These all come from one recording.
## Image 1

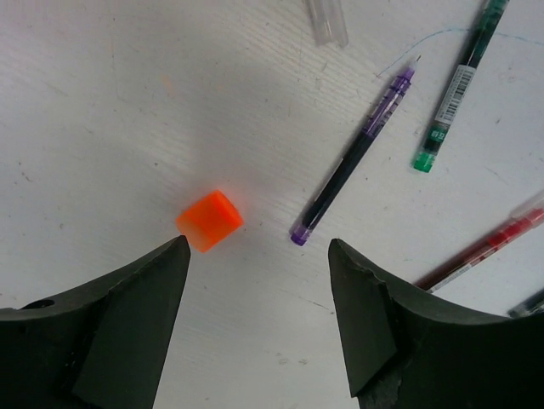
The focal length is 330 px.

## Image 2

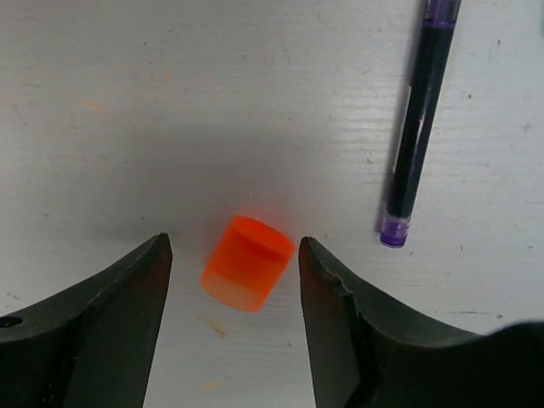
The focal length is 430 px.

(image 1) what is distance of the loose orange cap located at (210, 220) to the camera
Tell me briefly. 7.6 inches from the camera.
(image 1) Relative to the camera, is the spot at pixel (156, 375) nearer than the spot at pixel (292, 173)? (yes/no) Yes
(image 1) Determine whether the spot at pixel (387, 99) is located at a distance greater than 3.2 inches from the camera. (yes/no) Yes
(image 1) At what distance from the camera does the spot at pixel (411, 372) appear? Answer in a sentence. The depth is 2.6 inches.
